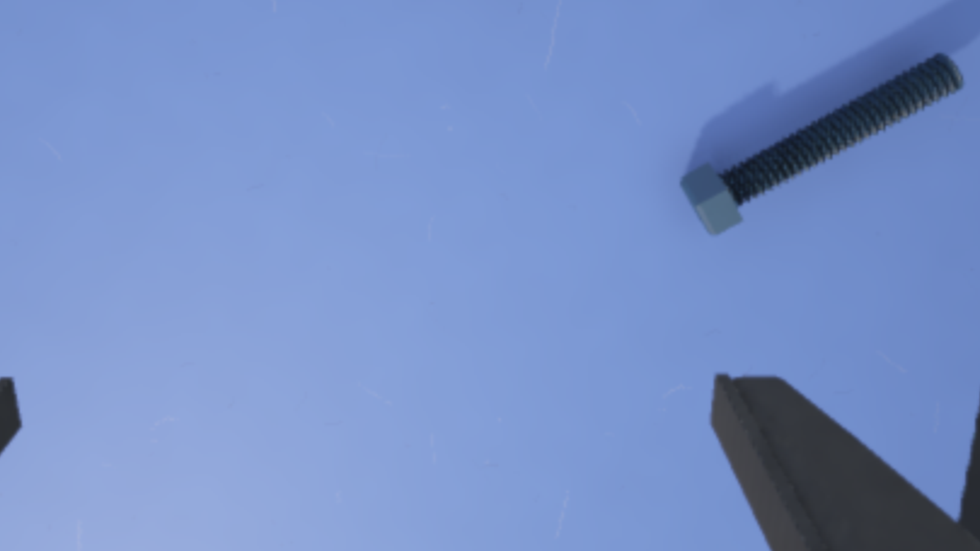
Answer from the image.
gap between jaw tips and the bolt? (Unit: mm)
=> 267 millimetres.
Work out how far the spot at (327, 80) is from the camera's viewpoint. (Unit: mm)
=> 333 millimetres.
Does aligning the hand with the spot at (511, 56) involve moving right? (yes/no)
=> Yes.
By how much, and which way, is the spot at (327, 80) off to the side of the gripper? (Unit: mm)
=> 34 millimetres to the left.
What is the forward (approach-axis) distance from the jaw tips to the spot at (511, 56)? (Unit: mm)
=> 237 millimetres.
